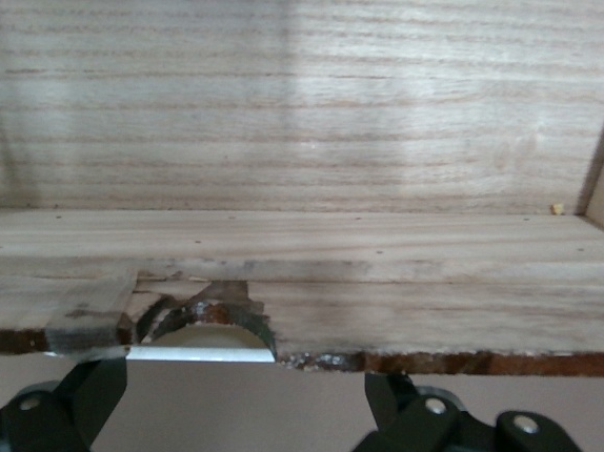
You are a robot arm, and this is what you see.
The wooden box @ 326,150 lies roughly 90mm from the fingertips.
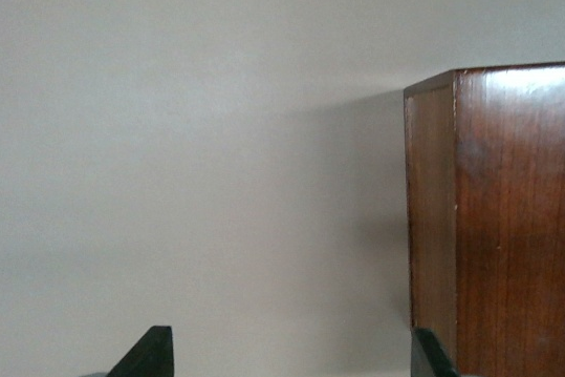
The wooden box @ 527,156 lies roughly 270mm from the fingertips.
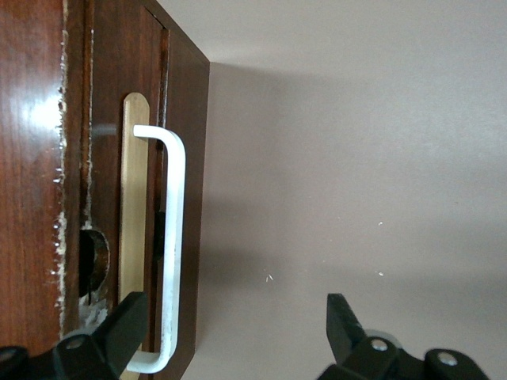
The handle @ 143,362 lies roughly 89mm from the fingertips.
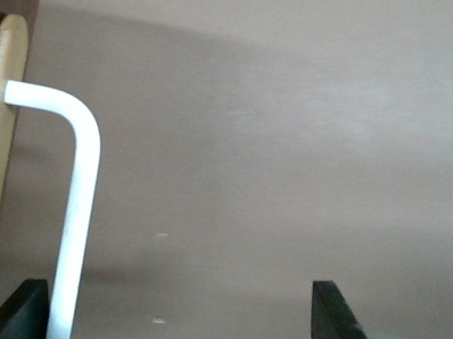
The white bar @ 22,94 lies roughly 93mm from the fingertips.
